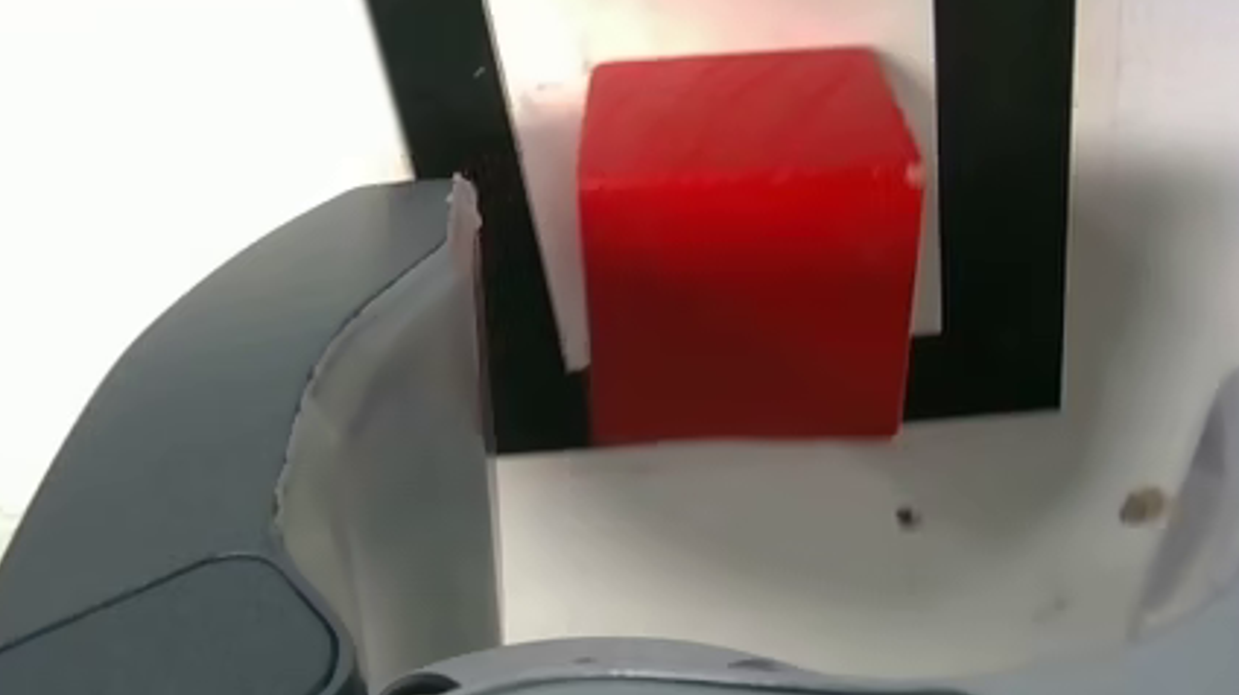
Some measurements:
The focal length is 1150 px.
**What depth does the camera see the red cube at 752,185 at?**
The red cube at 752,185 sits about 13.1 centimeters away.

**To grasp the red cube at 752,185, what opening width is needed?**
roughly 3.8 centimeters

